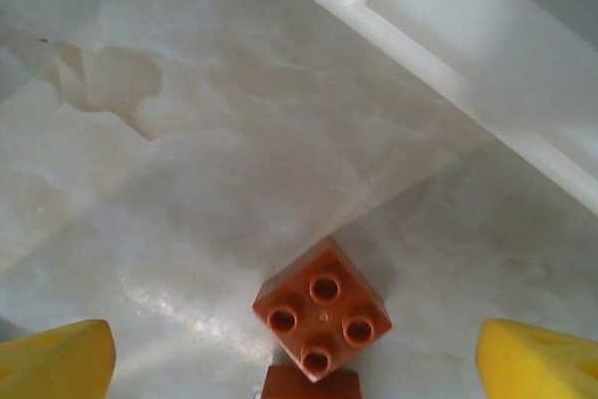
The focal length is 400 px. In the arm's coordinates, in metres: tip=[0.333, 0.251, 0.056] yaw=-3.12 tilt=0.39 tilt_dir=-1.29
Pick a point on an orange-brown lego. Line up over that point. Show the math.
Orange-brown lego: at (324, 312)
Going straight down, the gripper lands at: (305, 299)
Offset right in the image ~ 0.006 m
Offset up in the image ~ -0.004 m
Image right, in the arm's axes = (cos(yaw), sin(yaw)) = (cos(-3.12), sin(-3.12)) = (-1.000, -0.022)
Image up, in the arm's axes = (-sin(yaw), cos(yaw)) = (0.022, -1.000)
Move = offset right * image right + offset up * image up = 0.006 * (-1.000, -0.022) + (-0.004) * (0.022, -1.000) = (-0.006, 0.004) m
New position = tip + move = (0.333, 0.251) + (-0.006, 0.004) = (0.327, 0.255) m
Length of the move = sqrt((-0.006)**2 + 0.004**2) = 0.007 m
Already lined up (within 0.02 m)? 0.007 < 0.02, so yes
